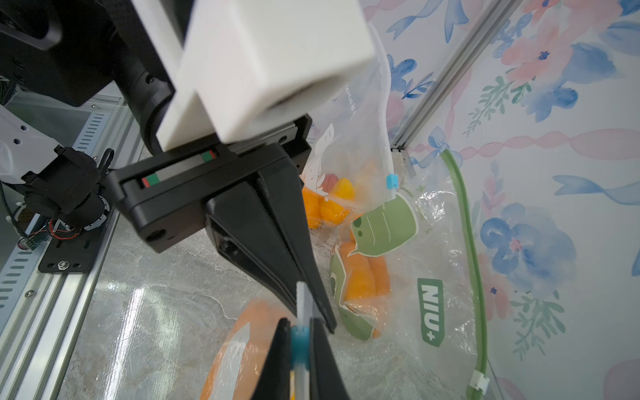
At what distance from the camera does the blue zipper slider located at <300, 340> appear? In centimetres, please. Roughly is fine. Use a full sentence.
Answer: The z-distance from the camera to the blue zipper slider located at <300, 340> is 9cm.
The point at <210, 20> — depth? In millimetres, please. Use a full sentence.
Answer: The point at <210, 20> has a depth from the camera of 39mm.
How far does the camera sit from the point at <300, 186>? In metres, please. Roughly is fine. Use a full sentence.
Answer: The distance between the lens and the point at <300, 186> is 0.11m.
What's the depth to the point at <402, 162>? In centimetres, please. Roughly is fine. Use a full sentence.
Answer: The camera sees the point at <402, 162> at a depth of 72cm.
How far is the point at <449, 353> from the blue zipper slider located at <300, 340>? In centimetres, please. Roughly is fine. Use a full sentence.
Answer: Going straight from the point at <449, 353> to the blue zipper slider located at <300, 340> covers 24cm.
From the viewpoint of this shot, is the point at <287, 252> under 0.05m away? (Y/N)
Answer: N.
